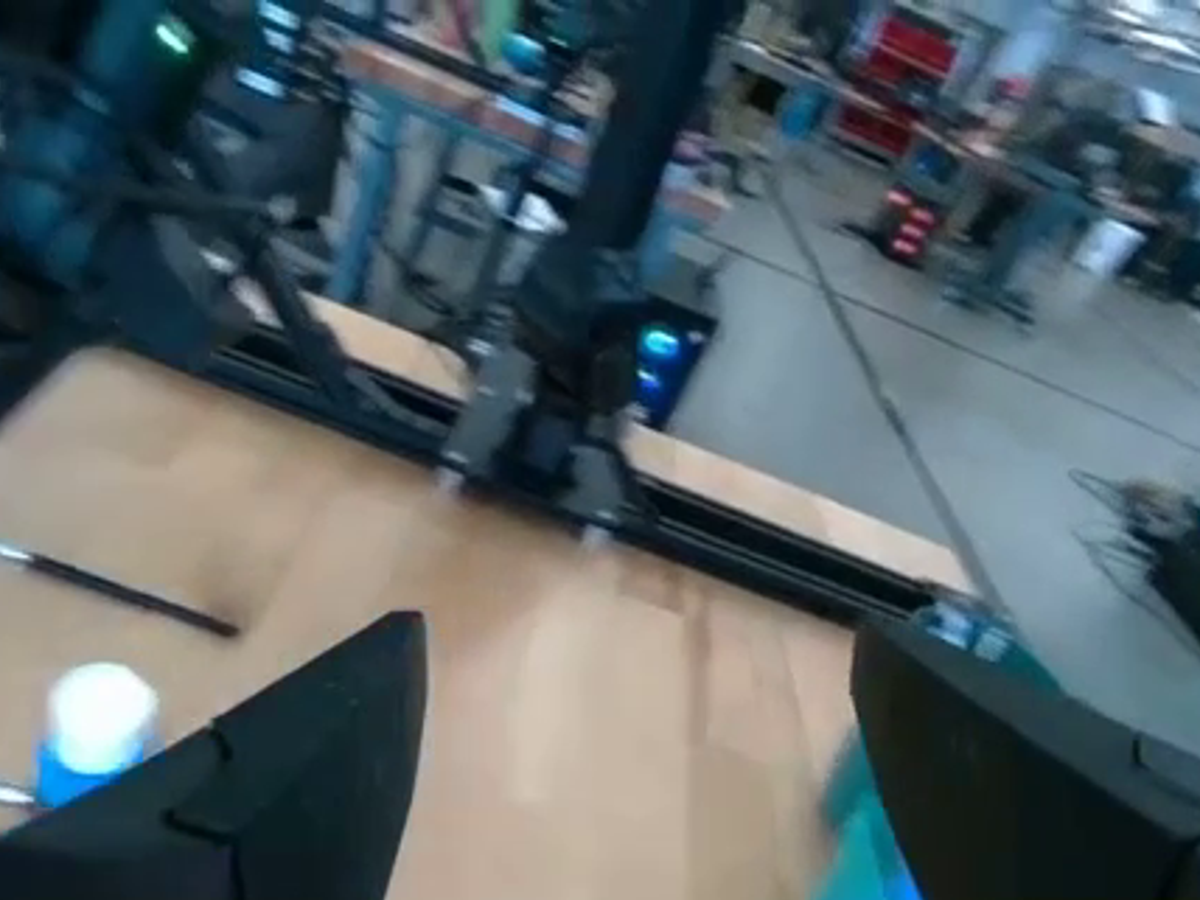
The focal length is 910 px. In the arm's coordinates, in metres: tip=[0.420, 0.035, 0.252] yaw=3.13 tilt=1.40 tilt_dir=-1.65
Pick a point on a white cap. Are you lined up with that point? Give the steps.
White cap: pixel (99, 702)
Where the gripper would land, going straight down: below the picture
Gap right in the picture ≈ -0.098 m
Gap up in the picture ≈ 0.116 m
Picture right, in the arm's axes = (cos(yaw), sin(yaw)) = (cos(3.13), sin(3.13)) = (-1.000, 0.012)
Picture up, in the arm's axes = (-sin(yaw), cos(yaw)) = (-0.012, -1.000)
Move = gap right × picture right + gap up × picture up = -0.098 × (-1.000, 0.012) + 0.116 × (-0.012, -1.000) = (0.097, -0.117) m
New position = tip + move = (0.420, 0.035) + (0.097, -0.117) = (0.517, -0.082) m
Distance to move = √(0.097² + (-0.117)²) = 0.152 m
Lined up (within 0.02 m)? 0.152 ≥ 0.02, so no
